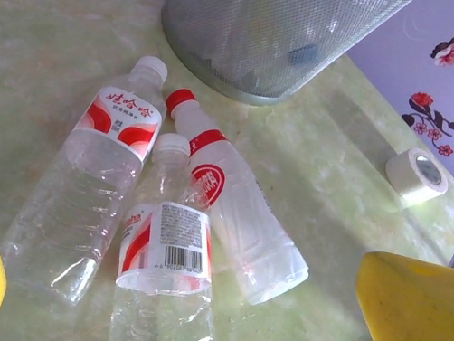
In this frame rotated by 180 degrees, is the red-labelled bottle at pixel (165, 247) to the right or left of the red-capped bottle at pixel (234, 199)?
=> Right.
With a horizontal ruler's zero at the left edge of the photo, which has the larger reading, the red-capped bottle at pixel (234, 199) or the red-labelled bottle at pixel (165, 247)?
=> The red-capped bottle.
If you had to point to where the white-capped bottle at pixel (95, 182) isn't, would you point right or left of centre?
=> Right.
